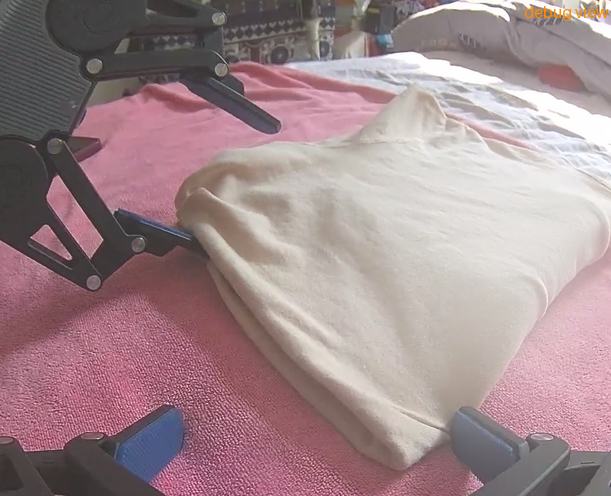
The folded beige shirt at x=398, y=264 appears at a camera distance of 19 centimeters.
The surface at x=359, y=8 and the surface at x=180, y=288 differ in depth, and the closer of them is the surface at x=180, y=288.
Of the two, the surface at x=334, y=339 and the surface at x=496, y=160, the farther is the surface at x=496, y=160.
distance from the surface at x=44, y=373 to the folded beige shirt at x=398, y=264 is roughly 17 centimeters
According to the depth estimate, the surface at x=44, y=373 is 15 centimeters from the camera.
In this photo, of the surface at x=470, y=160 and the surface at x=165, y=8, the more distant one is the surface at x=470, y=160.
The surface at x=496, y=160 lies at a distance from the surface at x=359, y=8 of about 169 centimeters.
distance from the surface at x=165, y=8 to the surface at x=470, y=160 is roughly 22 centimeters
